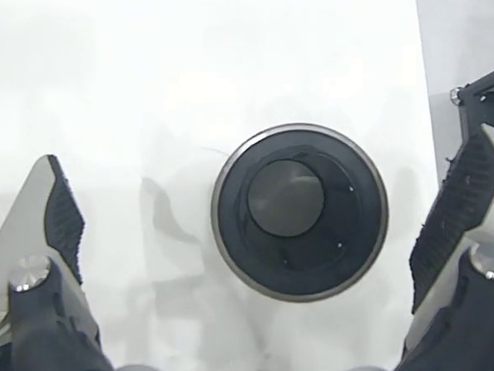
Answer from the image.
> I need the width of the black round disc located at (x=299, y=225).
1) 2.3 cm 2) 4.9 cm
2
